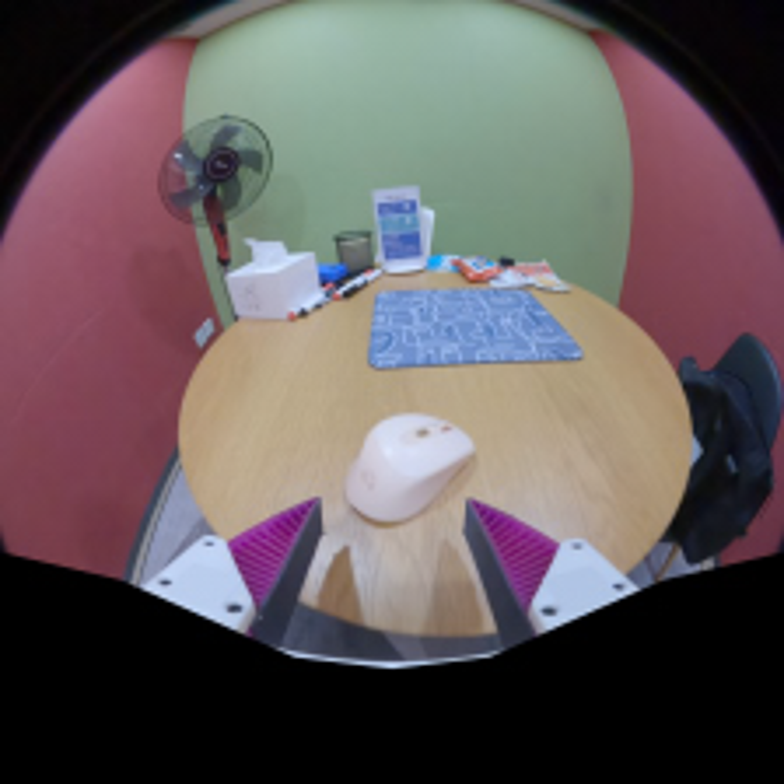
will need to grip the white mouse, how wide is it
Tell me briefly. For the white mouse, the width is 7.0 centimetres.
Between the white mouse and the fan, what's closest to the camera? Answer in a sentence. Out of the white mouse and the fan, closest to the camera is the white mouse.
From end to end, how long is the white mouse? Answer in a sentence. Measured end to end, the white mouse is approximately 9.9 centimetres.
